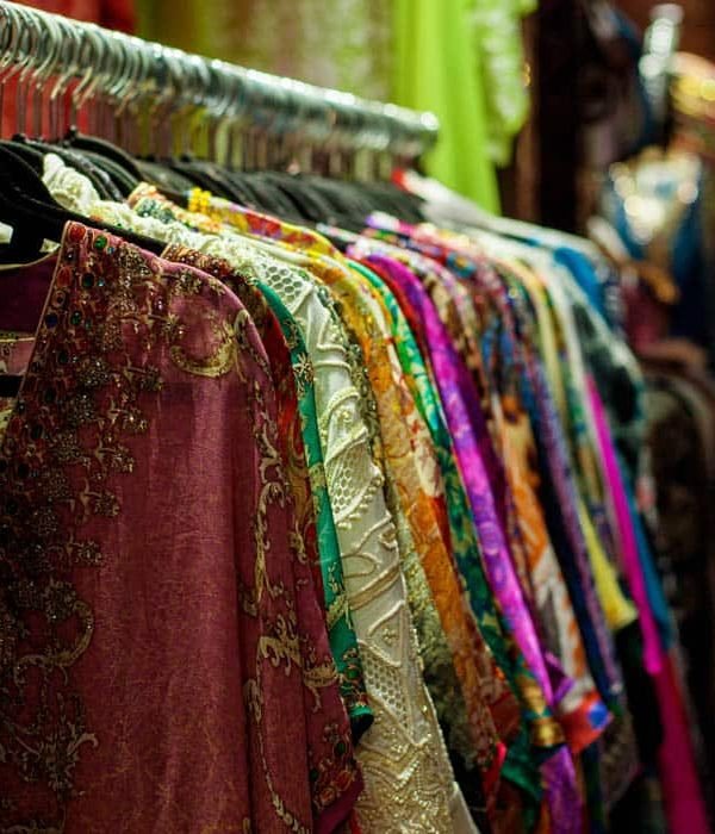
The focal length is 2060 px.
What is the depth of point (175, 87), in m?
2.769
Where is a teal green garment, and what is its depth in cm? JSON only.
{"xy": [327, 529], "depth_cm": 230.6}
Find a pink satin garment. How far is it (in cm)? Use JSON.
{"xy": [626, 536], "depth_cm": 332.1}
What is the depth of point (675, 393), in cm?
436.5
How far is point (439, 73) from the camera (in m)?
4.075
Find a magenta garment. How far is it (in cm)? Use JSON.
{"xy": [487, 527], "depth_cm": 268.8}
